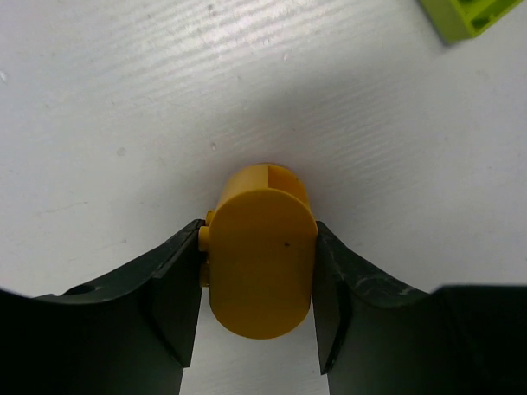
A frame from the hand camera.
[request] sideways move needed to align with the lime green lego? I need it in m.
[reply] Estimate: 0.071 m right.
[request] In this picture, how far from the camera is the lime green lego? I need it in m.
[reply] I'd estimate 0.115 m.
